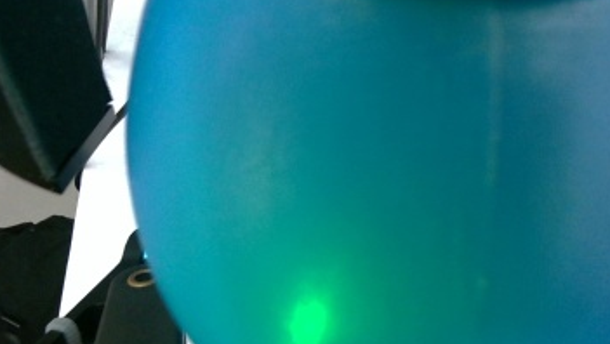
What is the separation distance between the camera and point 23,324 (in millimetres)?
340

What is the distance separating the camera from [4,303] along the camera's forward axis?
34.9 centimetres

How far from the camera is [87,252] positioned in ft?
0.807

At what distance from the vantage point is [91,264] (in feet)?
0.794

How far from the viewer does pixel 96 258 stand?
0.244 m

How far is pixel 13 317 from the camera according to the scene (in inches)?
13.48

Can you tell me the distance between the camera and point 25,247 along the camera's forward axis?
0.385 m

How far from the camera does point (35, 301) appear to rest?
0.352 metres
